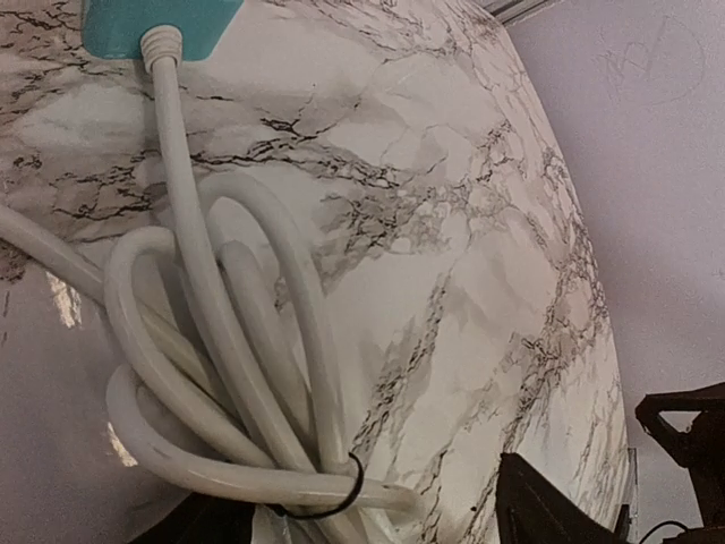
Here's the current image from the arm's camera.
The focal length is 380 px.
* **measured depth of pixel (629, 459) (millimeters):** 473
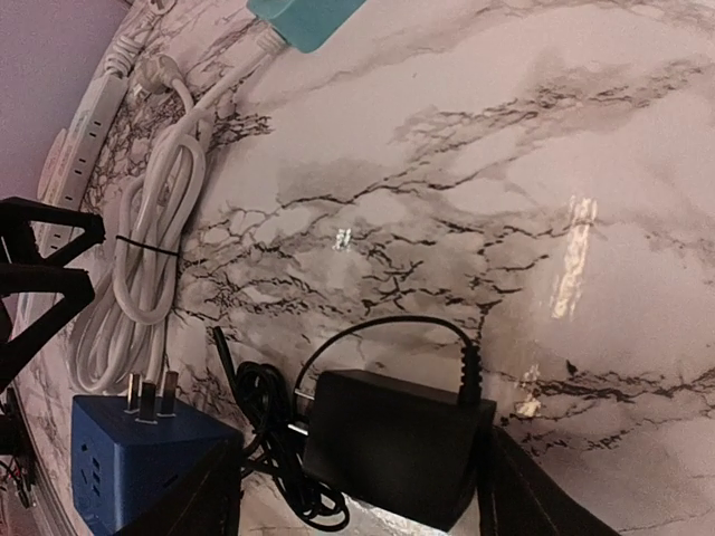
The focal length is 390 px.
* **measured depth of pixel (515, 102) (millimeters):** 119
